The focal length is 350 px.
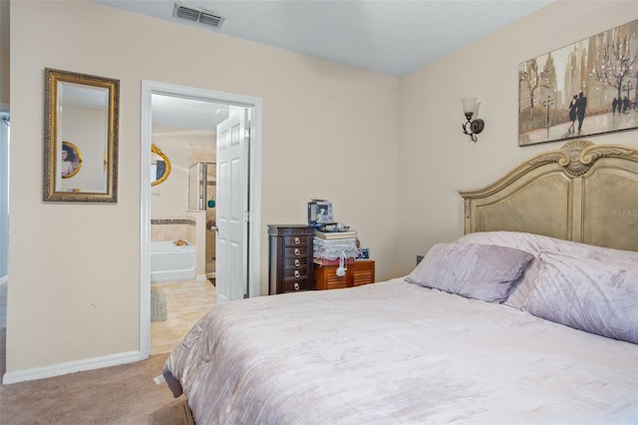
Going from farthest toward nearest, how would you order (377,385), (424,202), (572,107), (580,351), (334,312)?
(424,202)
(572,107)
(334,312)
(580,351)
(377,385)

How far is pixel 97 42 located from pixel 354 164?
232 centimetres

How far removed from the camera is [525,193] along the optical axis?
2449 mm

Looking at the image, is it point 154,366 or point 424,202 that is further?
point 424,202

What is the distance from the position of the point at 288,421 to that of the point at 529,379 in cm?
72

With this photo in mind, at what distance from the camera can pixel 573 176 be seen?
217cm

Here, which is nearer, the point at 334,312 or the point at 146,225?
the point at 334,312

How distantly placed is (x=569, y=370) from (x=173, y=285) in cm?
498

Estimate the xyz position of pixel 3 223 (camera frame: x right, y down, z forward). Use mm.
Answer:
(-4331, 157, 4859)

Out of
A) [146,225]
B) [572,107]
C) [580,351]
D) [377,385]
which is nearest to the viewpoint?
[377,385]

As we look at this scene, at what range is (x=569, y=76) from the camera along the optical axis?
2283mm

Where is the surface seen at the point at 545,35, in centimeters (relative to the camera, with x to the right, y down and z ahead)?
(157, -122, 244)

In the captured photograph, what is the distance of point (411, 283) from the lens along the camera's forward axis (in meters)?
2.38

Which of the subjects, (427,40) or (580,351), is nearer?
(580,351)

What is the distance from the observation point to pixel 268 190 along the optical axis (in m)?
3.17

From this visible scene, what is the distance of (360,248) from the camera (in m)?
3.58

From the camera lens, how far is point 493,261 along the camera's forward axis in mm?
2025

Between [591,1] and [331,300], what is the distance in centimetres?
242

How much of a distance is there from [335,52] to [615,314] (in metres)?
2.79

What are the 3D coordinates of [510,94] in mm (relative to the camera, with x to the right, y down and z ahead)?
(1446, -890, 2668)

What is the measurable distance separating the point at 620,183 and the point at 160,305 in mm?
3892

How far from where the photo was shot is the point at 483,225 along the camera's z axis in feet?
9.07

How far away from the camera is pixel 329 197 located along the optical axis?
3455 mm
